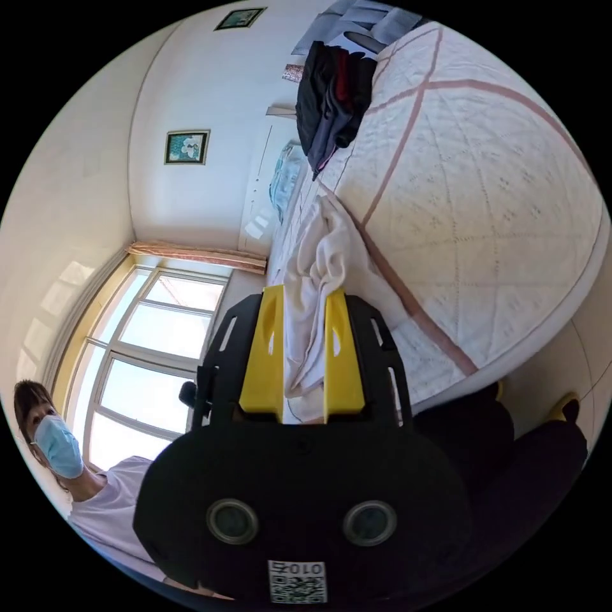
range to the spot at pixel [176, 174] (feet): 5.3
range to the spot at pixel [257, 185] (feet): 6.2
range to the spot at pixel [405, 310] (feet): 0.5
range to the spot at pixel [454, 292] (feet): 0.3
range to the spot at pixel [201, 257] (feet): 7.4
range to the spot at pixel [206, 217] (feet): 7.1
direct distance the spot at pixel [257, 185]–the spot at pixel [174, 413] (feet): 9.1
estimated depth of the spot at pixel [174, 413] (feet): 4.5
